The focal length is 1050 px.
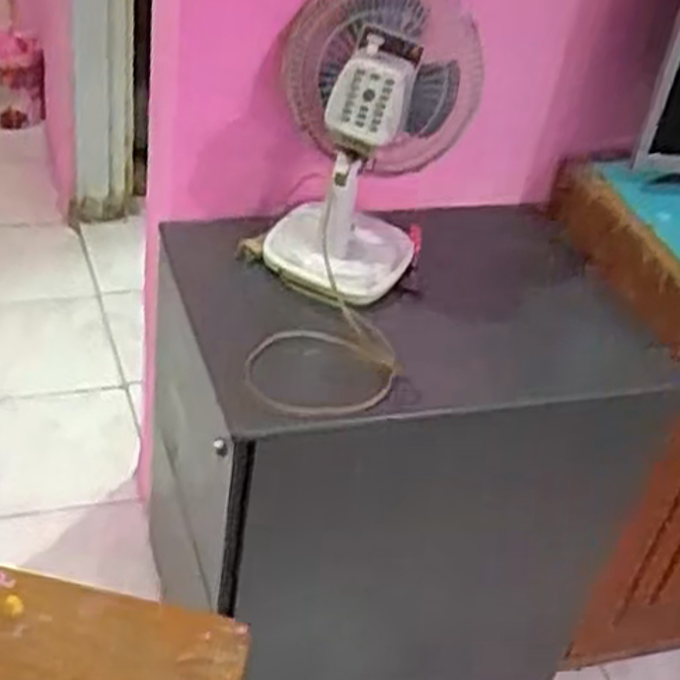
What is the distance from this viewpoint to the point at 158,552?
5.983ft

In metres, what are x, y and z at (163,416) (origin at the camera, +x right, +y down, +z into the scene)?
(-0.292, 0.127, 1.726)

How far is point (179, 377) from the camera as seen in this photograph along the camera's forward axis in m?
1.66

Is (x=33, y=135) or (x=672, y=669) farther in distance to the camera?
(x=33, y=135)

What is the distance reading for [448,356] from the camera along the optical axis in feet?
4.21

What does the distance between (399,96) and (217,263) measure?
38.3 cm

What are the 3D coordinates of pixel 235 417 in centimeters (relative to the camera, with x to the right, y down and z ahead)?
(-10.7, 7.9, 106.3)

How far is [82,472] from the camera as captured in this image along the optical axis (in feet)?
6.14

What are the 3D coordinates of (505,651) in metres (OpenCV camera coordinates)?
(0.231, 0.434, 1.447)

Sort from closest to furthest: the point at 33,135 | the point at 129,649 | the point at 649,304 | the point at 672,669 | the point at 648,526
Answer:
the point at 129,649
the point at 649,304
the point at 648,526
the point at 672,669
the point at 33,135

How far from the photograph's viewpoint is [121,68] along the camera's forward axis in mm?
2114

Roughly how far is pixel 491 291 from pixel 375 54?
56.1cm

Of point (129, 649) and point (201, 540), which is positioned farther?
point (201, 540)

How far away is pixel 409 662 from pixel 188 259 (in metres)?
0.63

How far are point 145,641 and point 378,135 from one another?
589 mm

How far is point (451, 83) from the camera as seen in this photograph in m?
1.15

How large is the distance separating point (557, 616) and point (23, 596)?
91.1cm

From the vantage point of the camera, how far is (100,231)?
2.43 m

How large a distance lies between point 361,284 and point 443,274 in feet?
1.25

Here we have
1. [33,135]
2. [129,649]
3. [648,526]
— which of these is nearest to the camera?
[129,649]

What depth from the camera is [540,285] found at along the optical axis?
1.56 m

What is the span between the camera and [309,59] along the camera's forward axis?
3.834 feet

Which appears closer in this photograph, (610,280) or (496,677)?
(610,280)
